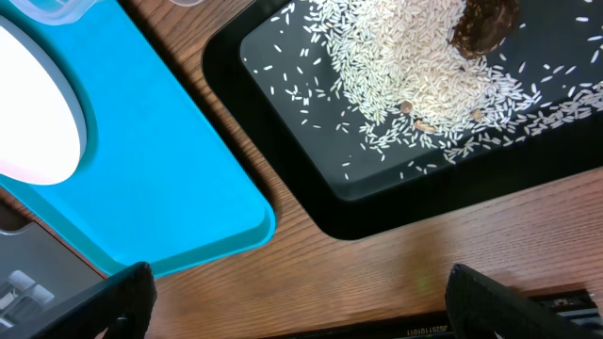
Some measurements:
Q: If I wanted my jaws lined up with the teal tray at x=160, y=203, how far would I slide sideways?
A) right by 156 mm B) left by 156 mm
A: B) left by 156 mm
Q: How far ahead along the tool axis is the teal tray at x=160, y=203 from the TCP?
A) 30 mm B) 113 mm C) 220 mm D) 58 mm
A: C) 220 mm
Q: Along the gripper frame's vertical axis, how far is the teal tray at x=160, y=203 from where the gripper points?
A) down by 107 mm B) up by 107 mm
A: A) down by 107 mm
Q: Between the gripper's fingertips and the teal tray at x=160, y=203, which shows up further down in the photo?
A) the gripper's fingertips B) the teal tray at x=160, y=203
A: A) the gripper's fingertips
